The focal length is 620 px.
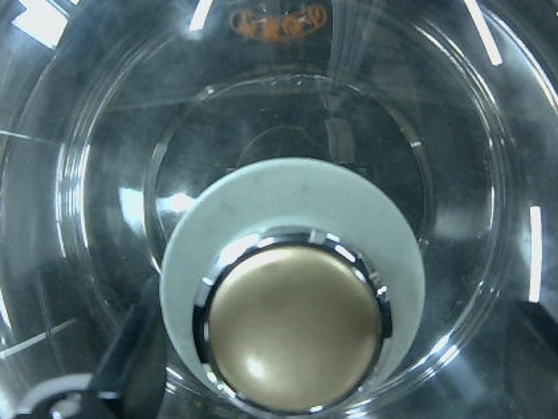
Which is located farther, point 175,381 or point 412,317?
point 175,381

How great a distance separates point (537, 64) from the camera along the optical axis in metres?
0.188

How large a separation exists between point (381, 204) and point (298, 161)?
0.023 metres

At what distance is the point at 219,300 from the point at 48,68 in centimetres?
10.7

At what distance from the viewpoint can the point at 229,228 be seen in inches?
5.85

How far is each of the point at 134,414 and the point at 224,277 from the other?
32 millimetres

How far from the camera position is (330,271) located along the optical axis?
133mm

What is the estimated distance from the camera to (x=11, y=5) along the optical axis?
0.593ft

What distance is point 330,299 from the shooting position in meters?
0.134

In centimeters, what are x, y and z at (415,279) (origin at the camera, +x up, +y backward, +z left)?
(-1.7, -15.5, -3.4)

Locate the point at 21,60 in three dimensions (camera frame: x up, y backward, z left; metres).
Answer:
(0.046, -0.189, 0.079)

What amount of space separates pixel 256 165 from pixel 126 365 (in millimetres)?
58

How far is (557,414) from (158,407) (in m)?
0.083

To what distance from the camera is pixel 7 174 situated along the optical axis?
200 millimetres

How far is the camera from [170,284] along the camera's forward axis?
15.8 cm

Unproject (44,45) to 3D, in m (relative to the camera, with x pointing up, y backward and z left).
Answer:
(0.051, -0.190, 0.073)

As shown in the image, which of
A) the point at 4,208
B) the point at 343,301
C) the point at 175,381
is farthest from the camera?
the point at 175,381

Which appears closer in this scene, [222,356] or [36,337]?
[222,356]

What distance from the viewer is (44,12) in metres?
0.185

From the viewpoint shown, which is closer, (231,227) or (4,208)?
(231,227)

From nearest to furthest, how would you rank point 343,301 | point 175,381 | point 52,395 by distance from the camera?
point 52,395 < point 343,301 < point 175,381

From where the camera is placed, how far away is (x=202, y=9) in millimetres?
200
